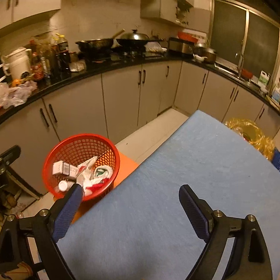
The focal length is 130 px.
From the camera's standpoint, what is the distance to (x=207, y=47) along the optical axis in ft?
4.29

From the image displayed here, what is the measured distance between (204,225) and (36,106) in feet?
2.54

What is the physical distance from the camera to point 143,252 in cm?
17.8

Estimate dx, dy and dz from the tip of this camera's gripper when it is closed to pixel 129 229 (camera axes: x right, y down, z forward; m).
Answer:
(-0.008, 0.125, 0.082)

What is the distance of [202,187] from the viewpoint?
284 mm

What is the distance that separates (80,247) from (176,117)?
5.819 ft

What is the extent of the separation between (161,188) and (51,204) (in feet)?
3.40

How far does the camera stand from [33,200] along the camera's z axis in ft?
2.52

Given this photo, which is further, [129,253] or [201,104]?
[201,104]

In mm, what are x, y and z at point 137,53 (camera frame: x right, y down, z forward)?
(-4, -867, 1107)

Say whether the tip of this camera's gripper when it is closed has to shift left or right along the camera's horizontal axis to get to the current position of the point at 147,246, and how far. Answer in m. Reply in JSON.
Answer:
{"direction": "right", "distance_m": 0.026}

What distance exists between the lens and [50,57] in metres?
0.49

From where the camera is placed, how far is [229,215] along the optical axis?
23.1 cm

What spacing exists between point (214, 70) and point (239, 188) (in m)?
1.42

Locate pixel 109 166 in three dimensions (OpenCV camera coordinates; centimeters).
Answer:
(-8.3, 7.4, 35.2)

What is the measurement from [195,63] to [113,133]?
126.7cm

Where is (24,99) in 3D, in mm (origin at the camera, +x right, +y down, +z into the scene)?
(-545, -209, 429)

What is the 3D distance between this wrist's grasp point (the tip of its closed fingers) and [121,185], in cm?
16.0

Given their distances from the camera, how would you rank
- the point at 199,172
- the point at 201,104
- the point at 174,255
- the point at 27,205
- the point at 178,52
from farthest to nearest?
the point at 201,104 → the point at 178,52 → the point at 27,205 → the point at 199,172 → the point at 174,255

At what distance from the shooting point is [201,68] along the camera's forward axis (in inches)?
50.48

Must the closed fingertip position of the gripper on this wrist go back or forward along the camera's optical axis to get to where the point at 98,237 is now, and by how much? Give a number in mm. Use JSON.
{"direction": "forward", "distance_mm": 63}

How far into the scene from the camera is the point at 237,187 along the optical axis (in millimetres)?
287

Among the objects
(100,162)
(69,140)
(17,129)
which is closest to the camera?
(69,140)

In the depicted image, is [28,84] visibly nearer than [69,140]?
No

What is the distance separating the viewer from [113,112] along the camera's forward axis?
1035 mm

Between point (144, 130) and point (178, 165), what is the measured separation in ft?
3.95

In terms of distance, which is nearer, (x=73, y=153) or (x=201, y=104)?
(x=73, y=153)
